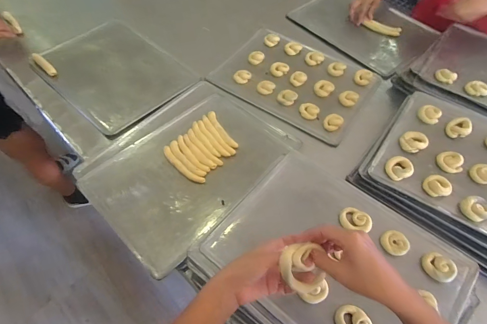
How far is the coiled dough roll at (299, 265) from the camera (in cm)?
41.3
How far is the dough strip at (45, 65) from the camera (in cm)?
90.4
